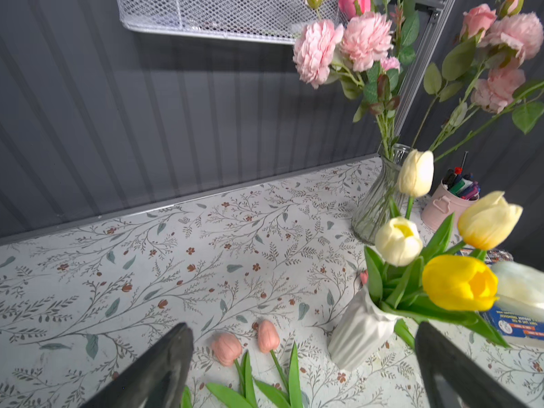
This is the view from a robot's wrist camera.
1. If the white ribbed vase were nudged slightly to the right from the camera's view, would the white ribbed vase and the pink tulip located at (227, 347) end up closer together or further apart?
further apart
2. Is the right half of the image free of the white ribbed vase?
no
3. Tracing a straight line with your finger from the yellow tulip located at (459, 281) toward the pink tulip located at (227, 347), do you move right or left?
left
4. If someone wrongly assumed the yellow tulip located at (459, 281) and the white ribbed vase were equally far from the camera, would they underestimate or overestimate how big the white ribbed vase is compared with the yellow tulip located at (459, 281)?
underestimate
